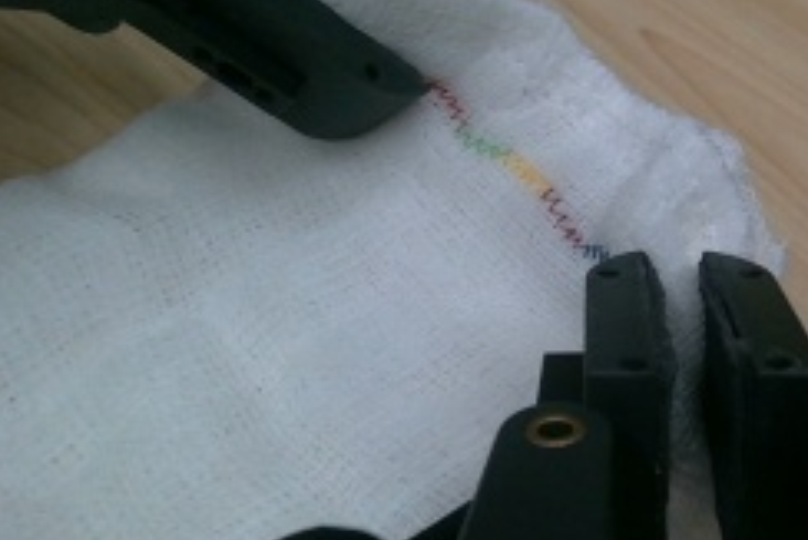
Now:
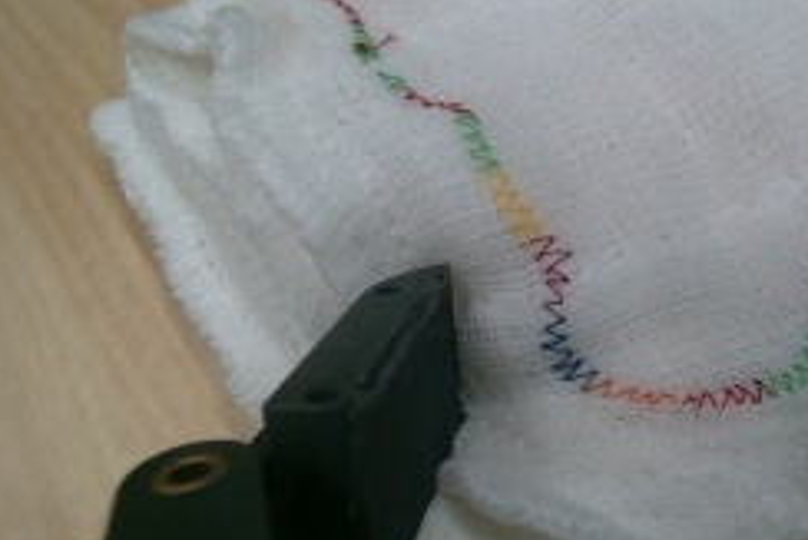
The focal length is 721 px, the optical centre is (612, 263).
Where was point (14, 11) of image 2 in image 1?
out of view
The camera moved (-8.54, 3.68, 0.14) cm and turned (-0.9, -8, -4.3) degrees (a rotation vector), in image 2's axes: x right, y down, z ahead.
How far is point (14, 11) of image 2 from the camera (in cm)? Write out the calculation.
Match in image 1: out of view, so can't triangulate
Estimated depth: about 14.7 cm
